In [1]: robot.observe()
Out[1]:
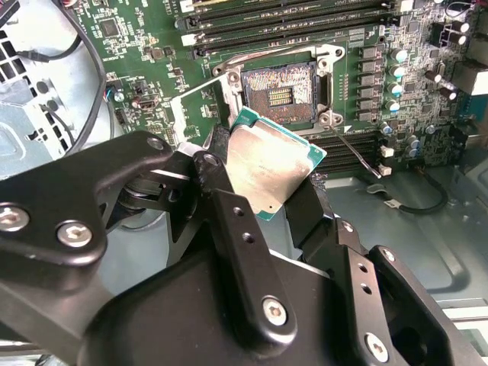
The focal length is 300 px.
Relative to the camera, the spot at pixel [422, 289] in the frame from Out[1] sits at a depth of 10 cm.
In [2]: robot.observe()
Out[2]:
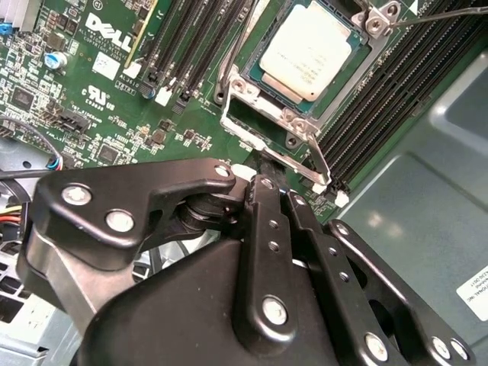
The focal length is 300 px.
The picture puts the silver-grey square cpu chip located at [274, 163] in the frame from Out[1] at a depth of 14 cm.
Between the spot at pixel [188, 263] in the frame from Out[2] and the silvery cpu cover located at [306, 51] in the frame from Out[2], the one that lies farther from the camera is the silvery cpu cover located at [306, 51] in the frame from Out[2].
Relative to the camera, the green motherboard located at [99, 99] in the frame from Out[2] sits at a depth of 19 cm.
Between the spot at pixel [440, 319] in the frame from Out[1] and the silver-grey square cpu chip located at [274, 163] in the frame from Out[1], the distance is 9 cm.
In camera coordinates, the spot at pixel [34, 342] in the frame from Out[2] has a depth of 17 cm.
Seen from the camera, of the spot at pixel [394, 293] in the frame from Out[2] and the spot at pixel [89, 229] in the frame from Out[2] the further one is the spot at pixel [394, 293] in the frame from Out[2].
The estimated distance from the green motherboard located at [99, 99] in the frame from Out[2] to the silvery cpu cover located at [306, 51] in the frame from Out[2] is 13 cm.
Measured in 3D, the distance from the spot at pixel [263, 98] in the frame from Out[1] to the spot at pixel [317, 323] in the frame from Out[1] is 20 cm.
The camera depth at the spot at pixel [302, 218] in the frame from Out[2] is 12 cm.
